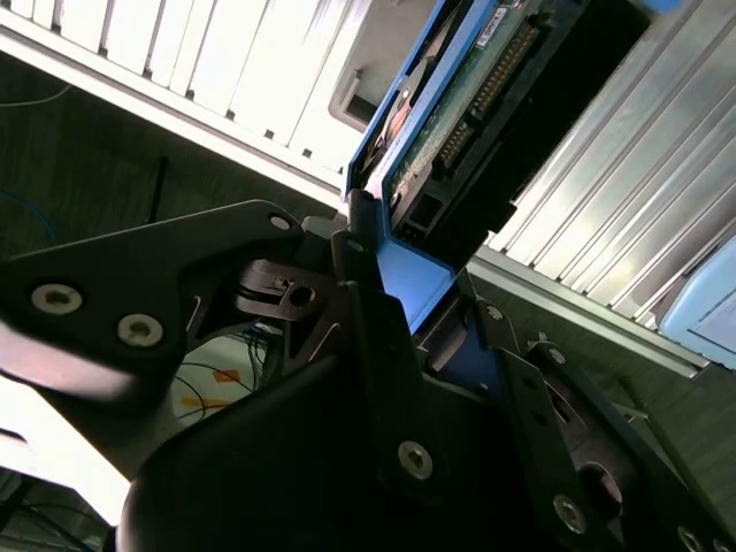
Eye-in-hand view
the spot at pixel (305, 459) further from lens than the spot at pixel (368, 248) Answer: no
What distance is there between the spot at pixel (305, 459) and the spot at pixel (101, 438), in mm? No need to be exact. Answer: 30 mm or so.
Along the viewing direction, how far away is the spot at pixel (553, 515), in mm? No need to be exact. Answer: 70 mm or so.
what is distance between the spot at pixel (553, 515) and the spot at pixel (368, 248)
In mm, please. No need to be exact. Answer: roughly 72 mm
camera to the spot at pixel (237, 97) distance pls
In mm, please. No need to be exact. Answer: 423 mm, roughly.
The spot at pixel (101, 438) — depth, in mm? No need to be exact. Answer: Somewhere near 65 mm.
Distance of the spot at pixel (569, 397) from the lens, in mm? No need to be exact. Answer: The spot at pixel (569, 397) sits about 111 mm away.
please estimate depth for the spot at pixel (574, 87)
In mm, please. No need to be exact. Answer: The depth is 105 mm.
